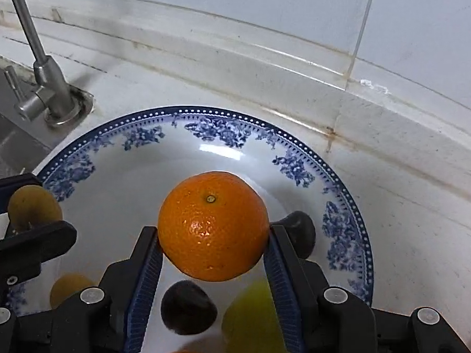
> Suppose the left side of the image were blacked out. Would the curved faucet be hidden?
yes
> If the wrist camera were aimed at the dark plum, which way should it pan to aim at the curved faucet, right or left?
left
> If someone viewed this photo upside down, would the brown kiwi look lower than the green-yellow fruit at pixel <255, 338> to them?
yes
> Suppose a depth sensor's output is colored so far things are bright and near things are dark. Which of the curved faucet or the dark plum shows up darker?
the dark plum
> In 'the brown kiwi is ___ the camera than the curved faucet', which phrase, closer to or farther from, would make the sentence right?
closer to
